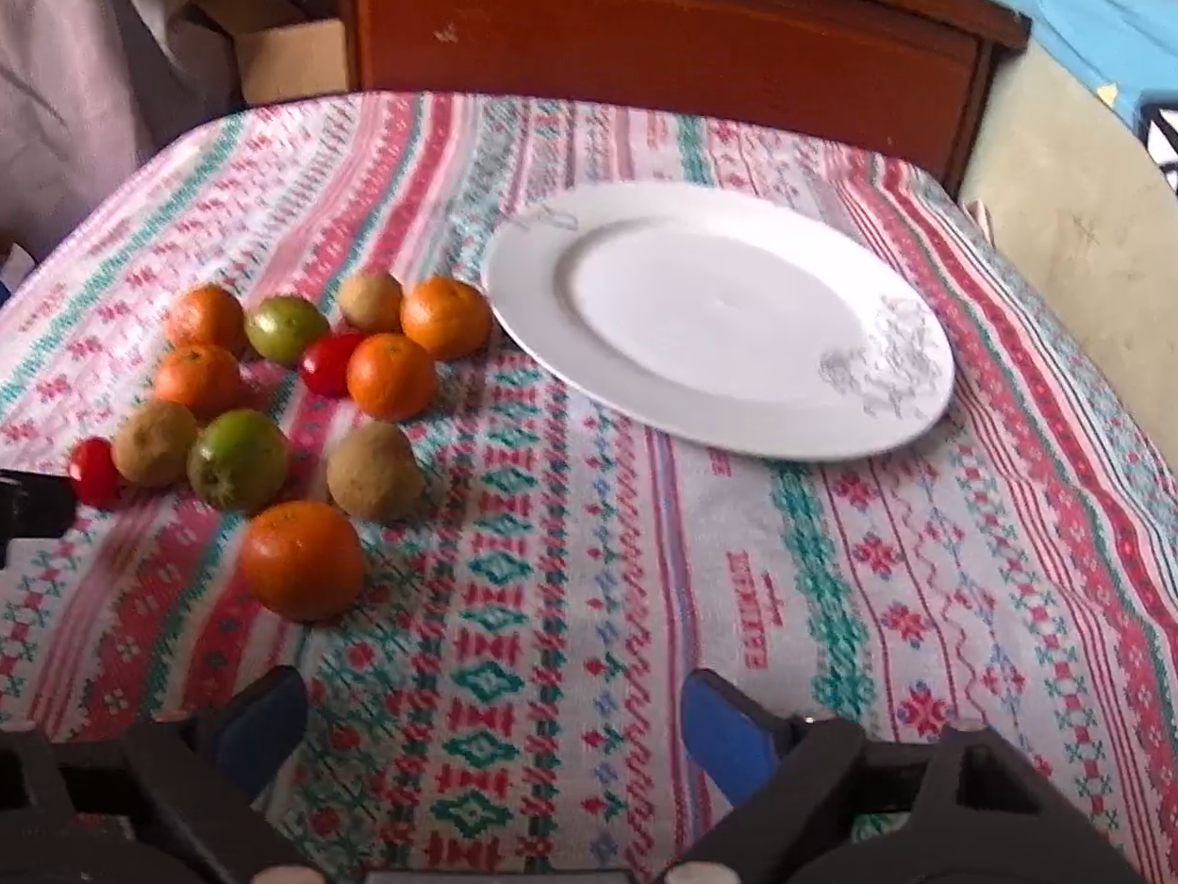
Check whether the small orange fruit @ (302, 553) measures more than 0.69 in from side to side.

Yes

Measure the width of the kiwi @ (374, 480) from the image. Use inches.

About 1.0 in

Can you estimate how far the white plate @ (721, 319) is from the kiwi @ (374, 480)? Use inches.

About 6.6 in

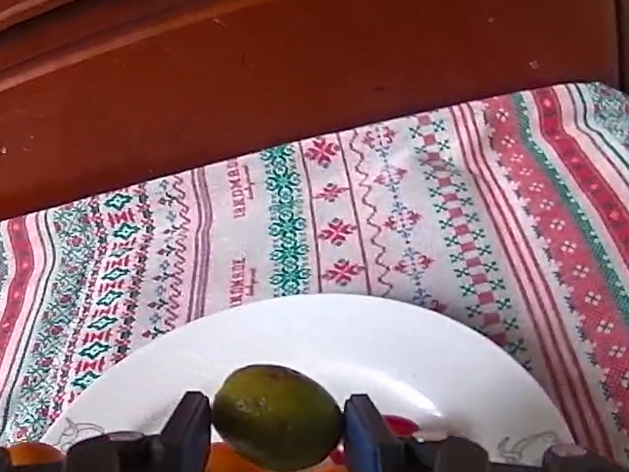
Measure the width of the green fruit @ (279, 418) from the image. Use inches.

About 1.1 in

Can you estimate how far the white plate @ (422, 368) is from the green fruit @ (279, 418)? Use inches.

About 4.1 in

